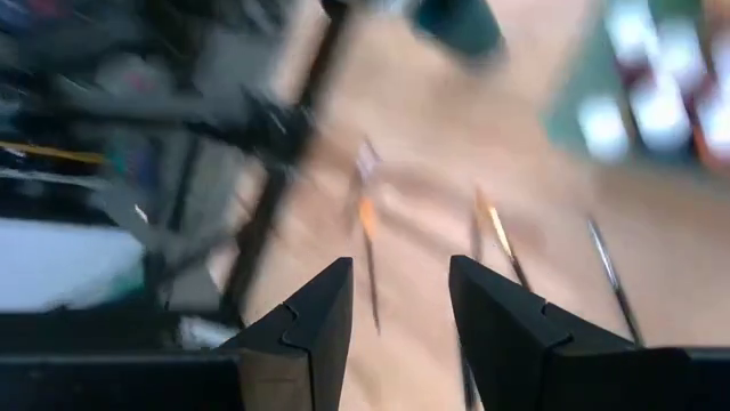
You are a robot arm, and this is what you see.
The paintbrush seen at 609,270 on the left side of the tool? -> Nope
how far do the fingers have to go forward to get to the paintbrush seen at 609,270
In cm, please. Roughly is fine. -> ~19 cm
